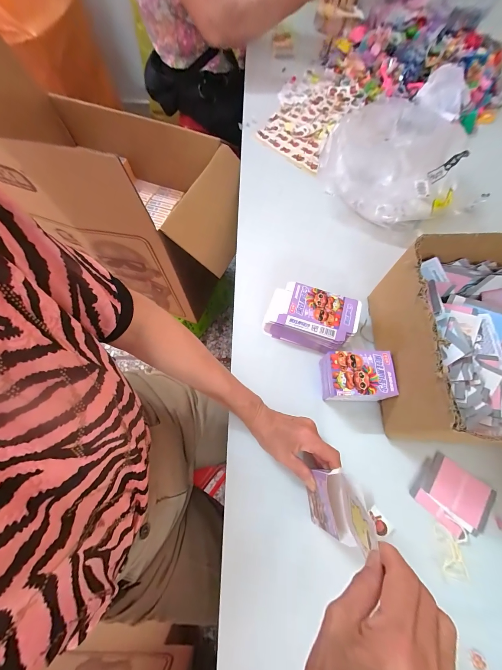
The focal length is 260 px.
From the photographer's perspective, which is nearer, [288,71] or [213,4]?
[213,4]

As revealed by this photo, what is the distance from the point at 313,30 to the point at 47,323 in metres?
1.132

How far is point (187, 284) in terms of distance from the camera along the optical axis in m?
1.152

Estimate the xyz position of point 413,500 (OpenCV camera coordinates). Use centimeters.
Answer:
(23.5, 24.0, 37.9)

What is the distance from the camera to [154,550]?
35.9 cm

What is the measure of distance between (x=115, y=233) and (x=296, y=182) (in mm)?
442

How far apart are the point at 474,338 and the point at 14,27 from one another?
1400 mm

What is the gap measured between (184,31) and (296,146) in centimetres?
49.2

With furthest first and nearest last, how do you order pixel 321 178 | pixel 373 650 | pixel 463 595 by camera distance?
1. pixel 321 178
2. pixel 463 595
3. pixel 373 650

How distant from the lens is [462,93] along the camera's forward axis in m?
0.697

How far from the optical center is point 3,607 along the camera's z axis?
0.161 metres

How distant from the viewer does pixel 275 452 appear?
1.178 feet

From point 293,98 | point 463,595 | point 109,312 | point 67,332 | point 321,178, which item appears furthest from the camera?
point 293,98

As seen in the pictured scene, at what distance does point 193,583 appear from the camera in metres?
0.426

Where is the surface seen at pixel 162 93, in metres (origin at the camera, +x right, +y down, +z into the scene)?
(-0.305, -0.831, 0.906)

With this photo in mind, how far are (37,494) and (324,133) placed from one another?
33.28 inches

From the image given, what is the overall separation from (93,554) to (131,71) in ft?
6.311

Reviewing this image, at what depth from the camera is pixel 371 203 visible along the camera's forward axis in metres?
0.550

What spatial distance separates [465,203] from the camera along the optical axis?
59.8cm

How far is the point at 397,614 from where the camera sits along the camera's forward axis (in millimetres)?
164

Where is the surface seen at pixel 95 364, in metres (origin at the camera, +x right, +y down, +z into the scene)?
(-0.145, 0.027, 0.244)

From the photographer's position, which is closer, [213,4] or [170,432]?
[170,432]

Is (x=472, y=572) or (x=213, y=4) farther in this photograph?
(x=213, y=4)
